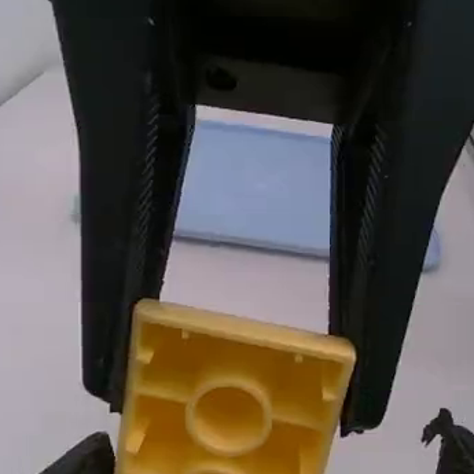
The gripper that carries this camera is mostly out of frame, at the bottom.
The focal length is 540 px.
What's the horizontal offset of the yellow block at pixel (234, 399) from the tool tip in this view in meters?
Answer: left by 0.007 metres
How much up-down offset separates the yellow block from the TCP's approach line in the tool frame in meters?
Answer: up by 0.020 metres
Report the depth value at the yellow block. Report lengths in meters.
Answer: approx. 0.079 metres
